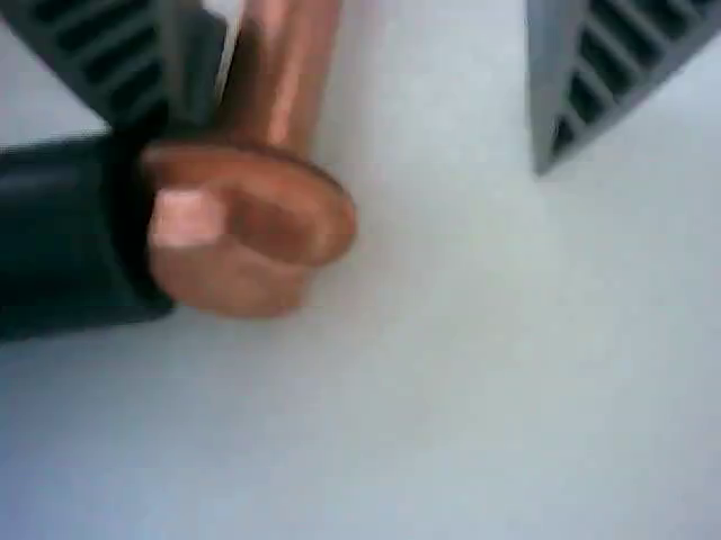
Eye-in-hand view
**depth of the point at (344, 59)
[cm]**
Approx. 10.5 cm

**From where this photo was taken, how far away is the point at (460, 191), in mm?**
Approx. 114 mm

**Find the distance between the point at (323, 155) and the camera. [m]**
Approx. 0.112 m

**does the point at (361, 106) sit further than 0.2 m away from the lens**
No

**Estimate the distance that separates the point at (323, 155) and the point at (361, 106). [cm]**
Approx. 1.3 cm

